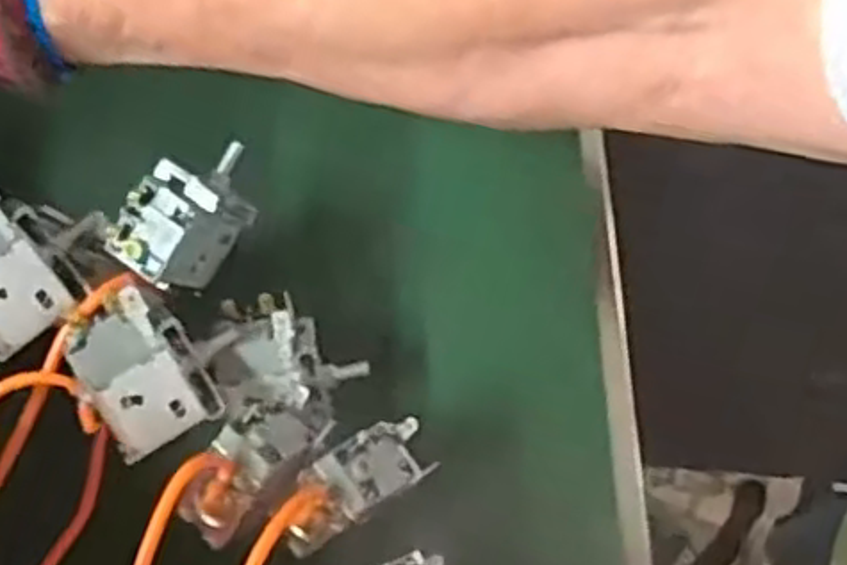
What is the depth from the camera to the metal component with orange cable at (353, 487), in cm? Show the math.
Edges: (295, 556), (435, 462)
True size parallel to the image plane ≈ 5.7 cm
Size in the image = sqrt((435 - 295)^2 + (556 - 462)^2) = 169 px
Focal length ≈ 1050 px
Depth = focal length * true size / size in the image = 1050 * 5.7 / 169 = 35.4 cm
